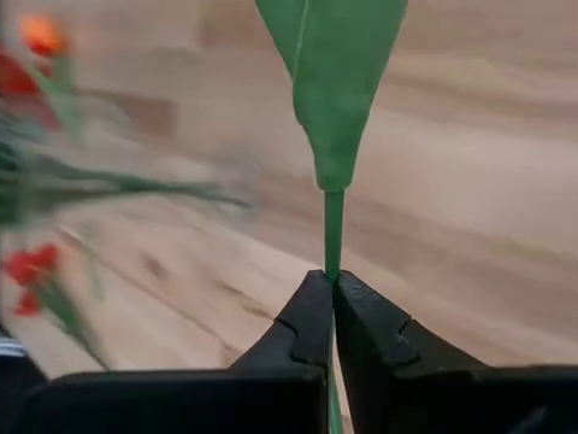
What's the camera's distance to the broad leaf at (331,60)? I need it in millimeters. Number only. 85
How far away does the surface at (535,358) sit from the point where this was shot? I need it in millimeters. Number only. 179
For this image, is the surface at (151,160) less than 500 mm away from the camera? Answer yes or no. Yes.
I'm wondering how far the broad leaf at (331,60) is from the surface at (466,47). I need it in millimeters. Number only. 139
